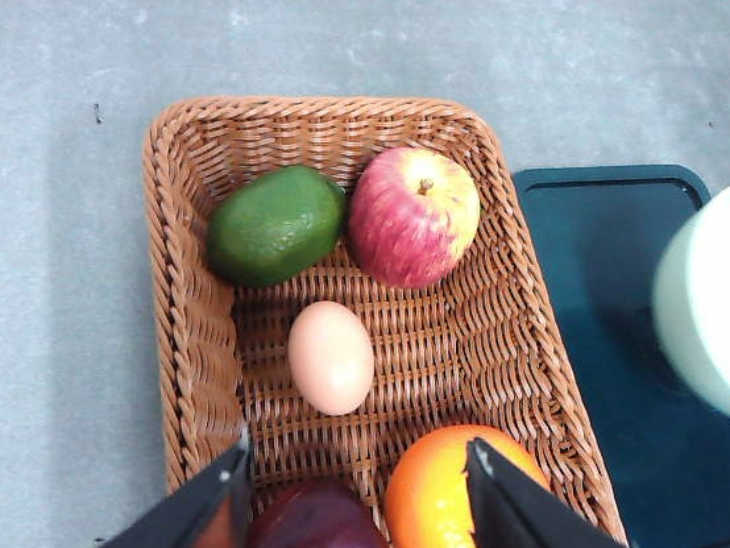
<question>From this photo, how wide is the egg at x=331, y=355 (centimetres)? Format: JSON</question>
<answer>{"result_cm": 4.4}</answer>
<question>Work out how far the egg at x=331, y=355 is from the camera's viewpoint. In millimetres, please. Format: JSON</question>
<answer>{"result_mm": 296}</answer>
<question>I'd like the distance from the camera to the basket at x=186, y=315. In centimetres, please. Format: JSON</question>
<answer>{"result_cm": 28.0}</answer>
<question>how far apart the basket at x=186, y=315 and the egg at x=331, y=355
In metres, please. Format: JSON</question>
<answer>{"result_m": 0.071}</answer>
